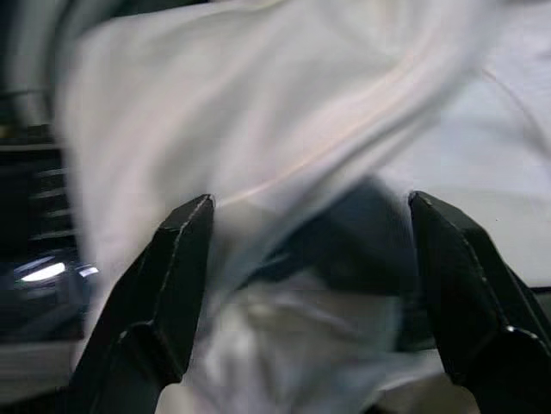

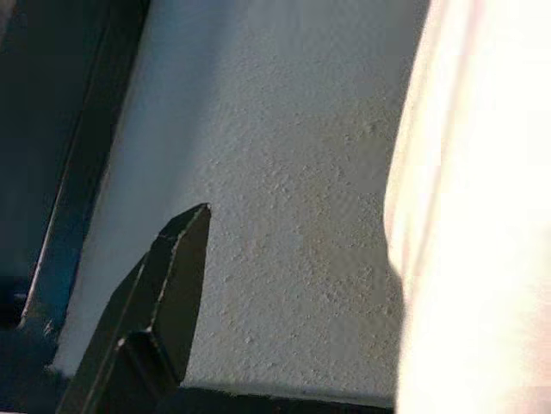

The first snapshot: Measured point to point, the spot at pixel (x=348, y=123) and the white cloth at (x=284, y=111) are 20 millimetres apart.
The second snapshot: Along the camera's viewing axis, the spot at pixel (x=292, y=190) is 283 millimetres out.
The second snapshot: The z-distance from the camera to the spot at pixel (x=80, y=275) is 233 millimetres.
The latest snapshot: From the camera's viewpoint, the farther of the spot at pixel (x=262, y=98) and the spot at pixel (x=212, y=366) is the spot at pixel (x=262, y=98).
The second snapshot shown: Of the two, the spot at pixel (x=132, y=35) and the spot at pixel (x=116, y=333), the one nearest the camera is the spot at pixel (x=116, y=333).
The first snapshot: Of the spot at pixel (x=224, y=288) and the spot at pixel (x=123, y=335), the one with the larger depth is the spot at pixel (x=224, y=288).
